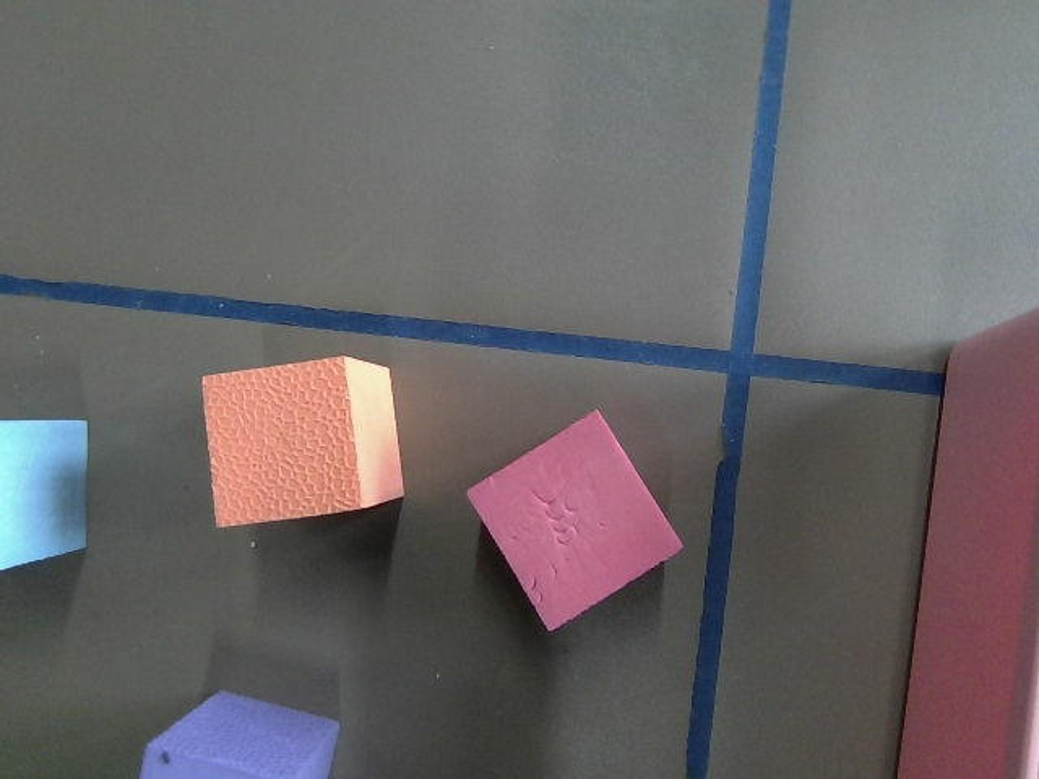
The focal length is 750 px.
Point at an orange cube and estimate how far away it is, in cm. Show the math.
Position in the image: (301, 434)
Edge pixels: (209, 450), (395, 428)
Size in pixels = sqrt((395 - 209)^2 + (450 - 428)^2) = 187 px
True size: about 7.8 cm
Distance from the camera = focal length * true size / size in pixels = 750 * 7.8 / 187 = 31.3 cm
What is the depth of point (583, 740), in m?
0.33
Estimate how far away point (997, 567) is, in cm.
26.0
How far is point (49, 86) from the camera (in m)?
0.37
